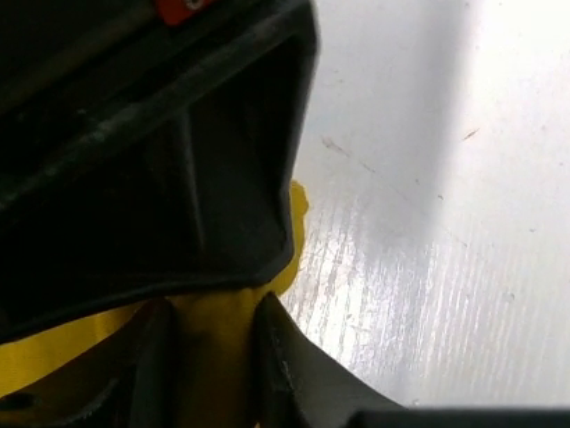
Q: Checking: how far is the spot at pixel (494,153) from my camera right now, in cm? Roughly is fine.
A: About 17 centimeters.
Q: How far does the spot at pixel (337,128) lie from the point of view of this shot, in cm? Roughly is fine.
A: About 16 centimeters.
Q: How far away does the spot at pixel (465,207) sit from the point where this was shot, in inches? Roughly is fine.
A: About 7 inches.
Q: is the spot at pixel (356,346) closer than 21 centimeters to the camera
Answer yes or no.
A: Yes.
